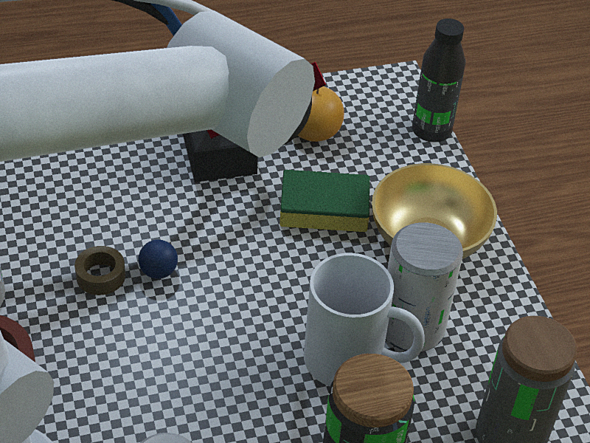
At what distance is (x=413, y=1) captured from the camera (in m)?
3.14

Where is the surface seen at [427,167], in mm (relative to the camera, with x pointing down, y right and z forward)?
(-58, 142, 1264)

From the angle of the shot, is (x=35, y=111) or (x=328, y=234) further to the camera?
(x=328, y=234)

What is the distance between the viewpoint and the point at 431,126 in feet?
4.39

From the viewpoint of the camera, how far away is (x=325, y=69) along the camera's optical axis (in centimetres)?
292.7

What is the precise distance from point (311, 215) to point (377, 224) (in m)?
0.07

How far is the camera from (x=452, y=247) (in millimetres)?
1080

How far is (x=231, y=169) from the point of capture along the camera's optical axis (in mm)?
1290

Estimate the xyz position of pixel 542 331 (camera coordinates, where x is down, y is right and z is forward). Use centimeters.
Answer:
(9.2, 20.9, 99.1)

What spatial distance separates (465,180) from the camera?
125.9 cm

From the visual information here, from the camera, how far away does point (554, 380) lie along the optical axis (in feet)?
3.19

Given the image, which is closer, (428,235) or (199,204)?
(428,235)

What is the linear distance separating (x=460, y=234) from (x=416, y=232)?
17.4cm

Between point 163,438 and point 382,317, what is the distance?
24.5 centimetres

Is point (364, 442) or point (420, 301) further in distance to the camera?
point (420, 301)

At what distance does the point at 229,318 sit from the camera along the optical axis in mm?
1166

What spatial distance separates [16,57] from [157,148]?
5.539 ft
